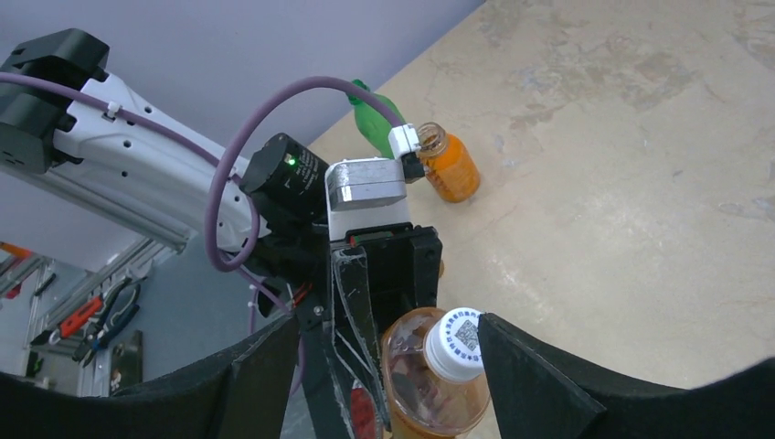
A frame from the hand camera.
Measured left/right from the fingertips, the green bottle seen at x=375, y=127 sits 1.9 centimeters left.
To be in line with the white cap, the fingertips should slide 2.8 centimeters right.
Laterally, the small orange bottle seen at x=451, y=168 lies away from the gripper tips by 7.6 centimeters right.
